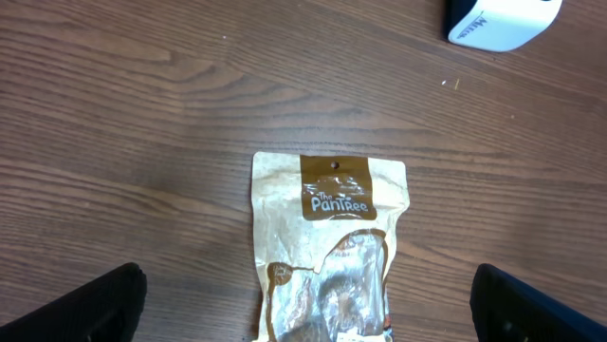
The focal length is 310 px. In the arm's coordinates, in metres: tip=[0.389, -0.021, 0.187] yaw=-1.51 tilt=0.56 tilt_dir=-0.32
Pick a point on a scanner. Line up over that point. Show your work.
Scanner: pixel (502, 22)
Going straight down, the gripper lands at: (255, 221)
Gap right in the image: about 0.229 m
Gap up in the image: about 0.195 m
Image right, in the arm's axes = (cos(yaw), sin(yaw)) = (cos(-1.51), sin(-1.51)) = (0.061, -0.998)
Image up, in the arm's axes = (-sin(yaw), cos(yaw)) = (0.998, 0.061)
Move = gap right * image right + gap up * image up = 0.229 * (0.061, -0.998) + 0.195 * (0.998, 0.061) = (0.209, -0.217) m
Goal = tip + move = (0.389, -0.021) + (0.209, -0.217) = (0.598, -0.238) m
Distance to move = sqrt(0.209^2 + (-0.217)^2) = 0.301 m
Already lined up (within 0.02 m)? 0.301 >= 0.02, so no
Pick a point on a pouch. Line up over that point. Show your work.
Pouch: pixel (326, 237)
Going straight down, the gripper lands at: (255, 221)
Gap right in the image: about 0.060 m
Gap up in the image: about -0.012 m
Image right, in the arm's axes = (cos(yaw), sin(yaw)) = (cos(-1.51), sin(-1.51)) = (0.061, -0.998)
Image up, in the arm's axes = (-sin(yaw), cos(yaw)) = (0.998, 0.061)
Move = gap right * image right + gap up * image up = 0.060 * (0.061, -0.998) + (-0.012) * (0.998, 0.061) = (-0.008, -0.061) m
Goal = tip + move = (0.389, -0.021) + (-0.008, -0.061) = (0.381, -0.082) m
Distance to move = sqrt((-0.008)^2 + (-0.061)^2) = 0.062 m
Already lined up (within 0.02 m)? 0.062 >= 0.02, so no
